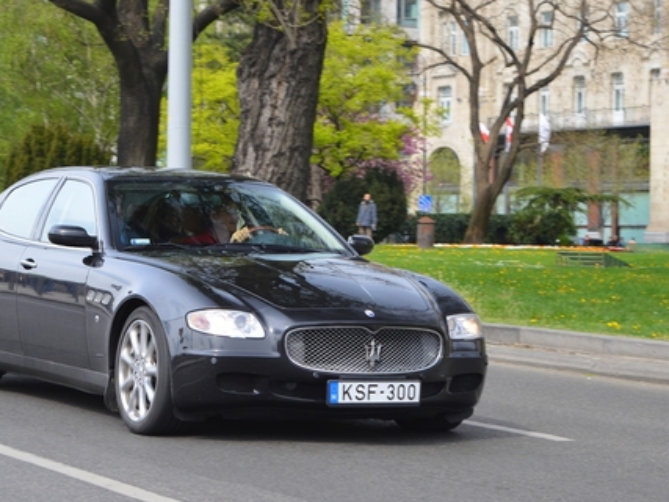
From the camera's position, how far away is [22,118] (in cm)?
7449

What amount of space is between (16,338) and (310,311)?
2.58 metres

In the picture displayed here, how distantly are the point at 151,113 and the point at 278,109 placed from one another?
1010 centimetres

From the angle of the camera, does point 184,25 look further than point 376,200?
No

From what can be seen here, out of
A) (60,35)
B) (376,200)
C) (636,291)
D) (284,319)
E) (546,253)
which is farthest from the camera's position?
(60,35)

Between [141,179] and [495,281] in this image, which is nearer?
[141,179]

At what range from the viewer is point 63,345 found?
9.87 metres

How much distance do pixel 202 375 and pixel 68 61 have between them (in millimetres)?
62580

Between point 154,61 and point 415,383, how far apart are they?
75.6 feet

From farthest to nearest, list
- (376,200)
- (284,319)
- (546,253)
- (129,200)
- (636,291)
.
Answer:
(376,200) → (546,253) → (636,291) → (129,200) → (284,319)

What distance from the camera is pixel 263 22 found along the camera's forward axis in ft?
69.5

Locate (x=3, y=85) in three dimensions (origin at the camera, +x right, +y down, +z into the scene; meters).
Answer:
(-14.51, -7.26, 73.26)

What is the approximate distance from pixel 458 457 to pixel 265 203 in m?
2.53

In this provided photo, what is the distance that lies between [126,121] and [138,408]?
22.9 metres

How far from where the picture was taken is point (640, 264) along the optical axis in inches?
1193

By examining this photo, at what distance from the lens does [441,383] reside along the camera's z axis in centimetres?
900

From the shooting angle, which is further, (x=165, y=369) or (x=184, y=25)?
(x=184, y=25)

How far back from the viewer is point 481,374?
924 cm

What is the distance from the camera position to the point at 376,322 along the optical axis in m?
8.73

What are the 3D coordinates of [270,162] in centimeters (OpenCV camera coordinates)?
(-85, -117, 2203)

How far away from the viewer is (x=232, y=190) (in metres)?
10.5

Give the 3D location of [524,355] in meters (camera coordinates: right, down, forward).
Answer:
(1.70, 0.94, 15.02)

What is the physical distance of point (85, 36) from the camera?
65.2 meters
